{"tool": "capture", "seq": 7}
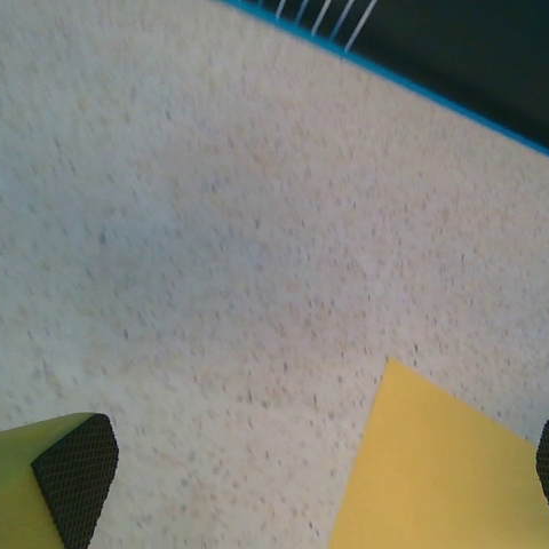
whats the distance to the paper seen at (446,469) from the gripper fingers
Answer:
~223 mm.
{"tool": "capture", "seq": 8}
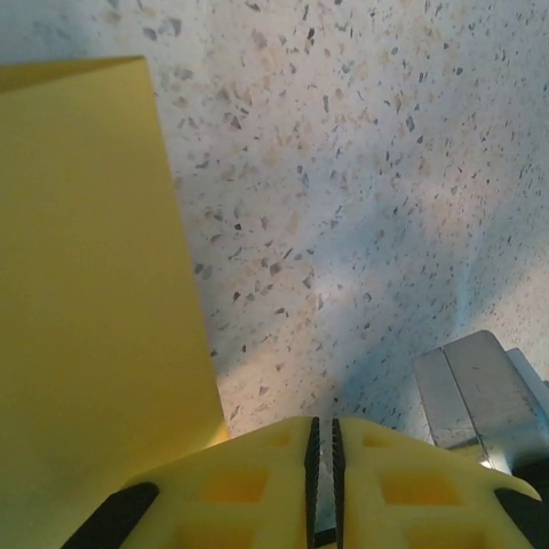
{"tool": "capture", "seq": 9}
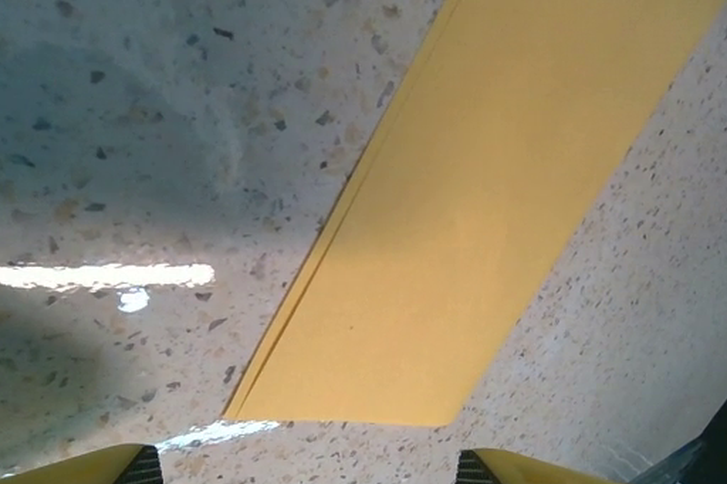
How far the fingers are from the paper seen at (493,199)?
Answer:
~82 mm.
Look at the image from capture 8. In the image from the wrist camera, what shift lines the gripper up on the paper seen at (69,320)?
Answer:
Left: 38 mm, then up: 37 mm.
